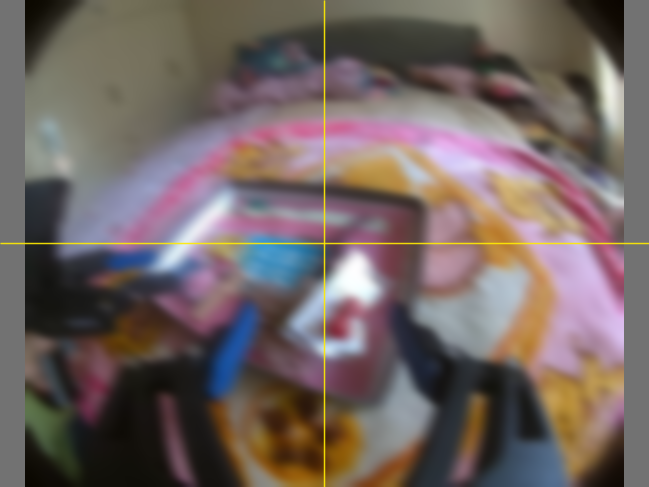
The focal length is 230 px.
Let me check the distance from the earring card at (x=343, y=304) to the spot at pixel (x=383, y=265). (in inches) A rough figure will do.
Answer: 4
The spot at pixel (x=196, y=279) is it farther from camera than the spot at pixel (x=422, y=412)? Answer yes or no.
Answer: yes
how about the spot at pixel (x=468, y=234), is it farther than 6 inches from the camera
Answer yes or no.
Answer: yes
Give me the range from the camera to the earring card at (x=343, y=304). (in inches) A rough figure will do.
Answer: 6
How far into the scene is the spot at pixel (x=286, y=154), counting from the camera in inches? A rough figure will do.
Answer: 19
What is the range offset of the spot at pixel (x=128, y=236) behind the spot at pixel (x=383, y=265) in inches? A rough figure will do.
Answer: 6
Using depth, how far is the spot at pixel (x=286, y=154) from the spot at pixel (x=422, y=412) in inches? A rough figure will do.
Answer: 20
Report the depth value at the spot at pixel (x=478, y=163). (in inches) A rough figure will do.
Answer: 15
